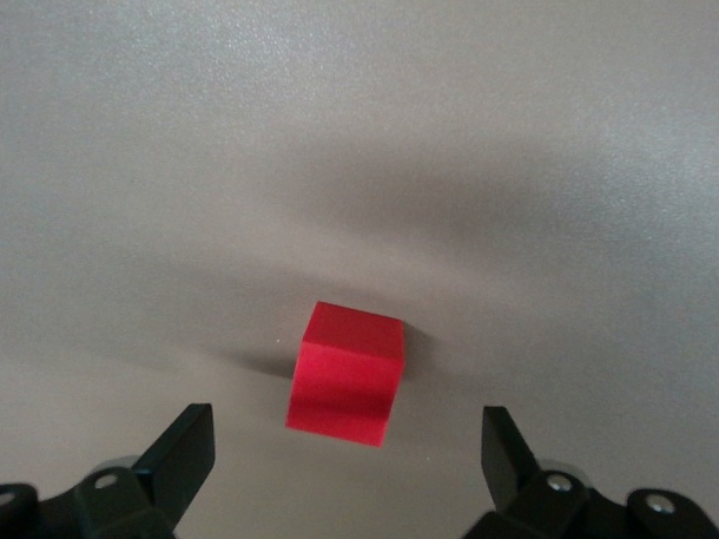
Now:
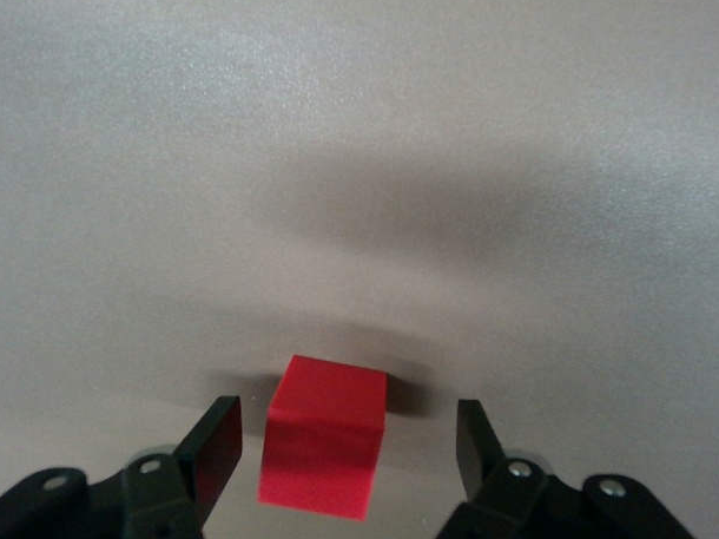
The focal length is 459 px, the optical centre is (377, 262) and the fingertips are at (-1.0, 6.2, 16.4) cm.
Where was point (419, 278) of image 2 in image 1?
[427, 257]
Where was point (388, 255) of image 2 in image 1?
[396, 235]
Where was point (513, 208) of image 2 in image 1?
[515, 199]
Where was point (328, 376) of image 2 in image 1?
[350, 320]
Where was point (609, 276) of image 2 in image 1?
[607, 264]
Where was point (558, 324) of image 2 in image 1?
[557, 303]
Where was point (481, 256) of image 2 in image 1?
[486, 241]
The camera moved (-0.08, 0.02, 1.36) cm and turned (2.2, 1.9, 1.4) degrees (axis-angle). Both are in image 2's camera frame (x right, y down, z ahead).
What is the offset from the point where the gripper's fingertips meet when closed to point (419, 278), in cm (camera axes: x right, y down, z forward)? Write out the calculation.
Match in image 1: (427, 257)
Lens distortion: small
With the camera's turn undone = (427, 257) rotated by (-2.2, -1.9, -1.4) degrees = (412, 274)
Parallax in x = 412 − 419 = -7 px, too small to triangulate
Estimated depth ≈ 15.3 cm
Right of the camera = (x − centre x) × depth / focal length = (419 − 377) × 15.3 / 459 = 1.4 cm
Down from the camera = (y − centre y) × depth / focal length = (278 − 262) × 15.3 / 459 = 0.5 cm
Offset = (right, down, depth) − fingertips = (1.4, 0.5, 15.3) − (-1.0, 6.2, 16.4) = (2.4, -5.7, -1.1) cm
Would the fingertips close on that exact spot? no
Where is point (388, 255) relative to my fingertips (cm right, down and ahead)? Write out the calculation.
Match in image 1: (396, 235)
Lens distortion: small
With the camera's turn undone = (396, 235) rotated by (-2.2, -1.9, -1.4) degrees = (380, 252)
Parallax in x = 380 − 388 = -8 px, too small to triangulate
Estimated depth ≈ 15.2 cm
Right of the camera = (x − centre x) × depth / focal length = (388 − 377) × 15.2 / 459 = 0.4 cm
Down from the camera = (y − centre y) × depth / focal length = (255 − 262) × 15.2 / 459 = -0.2 cm
Offset = (right, down, depth) − fingertips = (0.4, -0.2, 15.2) − (-1.0, 6.2, 16.4) = (1.4, -6.4, -1.2) cm
Would the fingertips close on that exact spot? no
